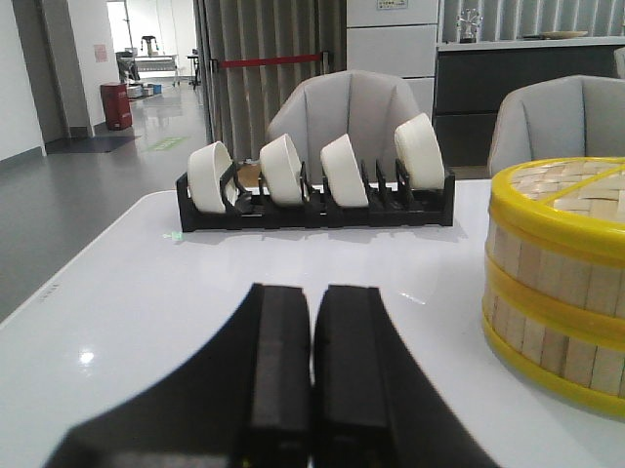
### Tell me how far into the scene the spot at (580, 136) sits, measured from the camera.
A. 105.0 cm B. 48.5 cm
A.

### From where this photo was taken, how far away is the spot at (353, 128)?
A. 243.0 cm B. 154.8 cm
B.

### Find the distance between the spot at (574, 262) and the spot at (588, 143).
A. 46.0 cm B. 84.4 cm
B.

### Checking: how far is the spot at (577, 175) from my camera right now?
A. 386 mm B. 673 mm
A.

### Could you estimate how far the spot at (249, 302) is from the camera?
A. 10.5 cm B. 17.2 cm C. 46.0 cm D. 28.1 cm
A.

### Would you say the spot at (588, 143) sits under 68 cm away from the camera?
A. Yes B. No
B.

